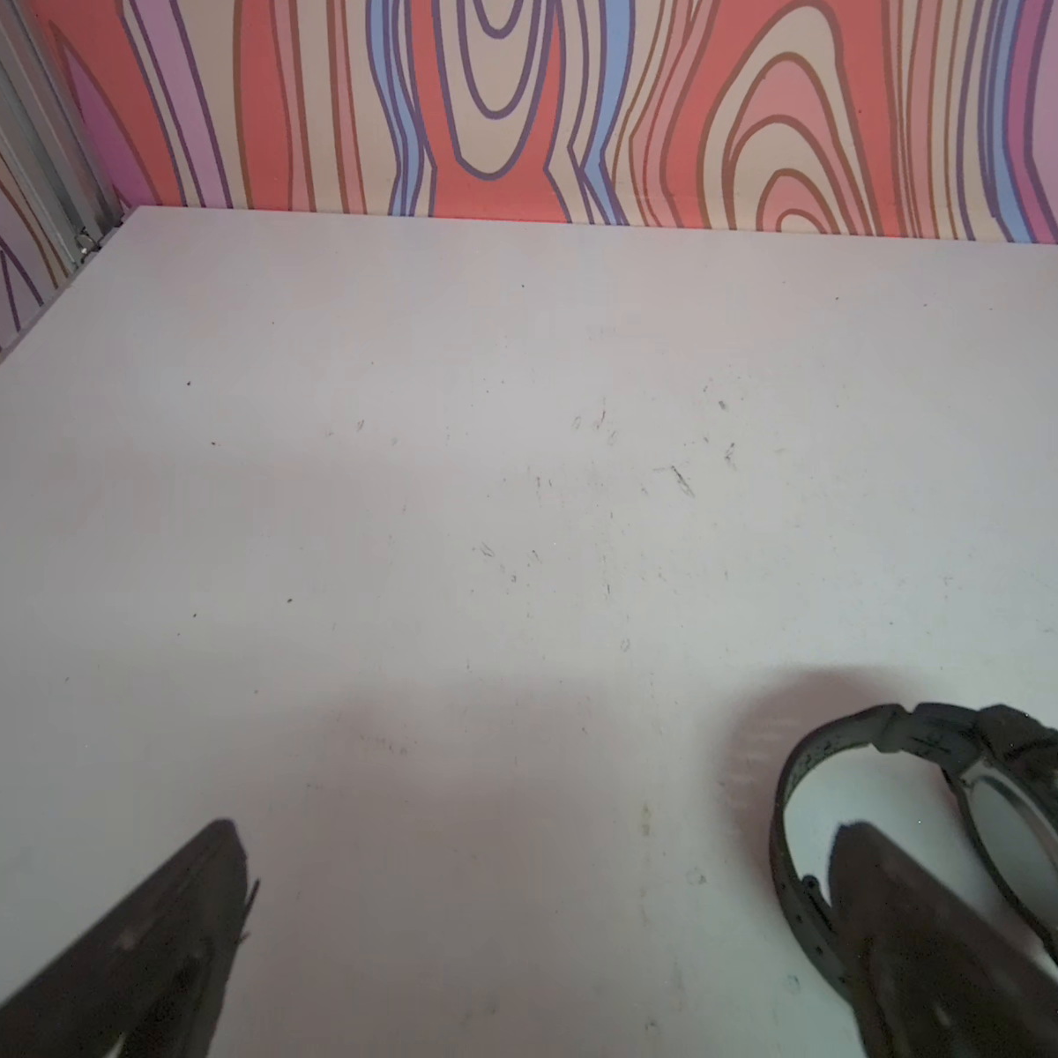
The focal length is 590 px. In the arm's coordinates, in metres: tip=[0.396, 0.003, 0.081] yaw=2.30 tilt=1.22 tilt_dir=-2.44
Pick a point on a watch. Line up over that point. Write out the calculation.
Watch: pixel (1009, 824)
Where the gripper would land: (517, 941)
Gap right in the picture ≈ 0.118 m
Gap up in the picture ≈ 0.018 m
Picture right, in the arm's axes = (cos(yaw), sin(yaw)) = (cos(2.30), sin(2.30)) = (-0.666, 0.746)
Picture up, in the arm's axes = (-sin(yaw), cos(yaw)) = (-0.746, -0.666)
Move = gap right × picture right + gap up × picture up = 0.118 × (-0.666, 0.746) + 0.018 × (-0.746, -0.666) = (-0.092, 0.076) m
New position = tip + move = (0.396, 0.003) + (-0.092, 0.076) = (0.304, 0.079) m
Distance to move = √((-0.092)² + 0.076²) = 0.119 m
Lined up before the move (within 0.02 m)? 0.119 ≥ 0.02, so no
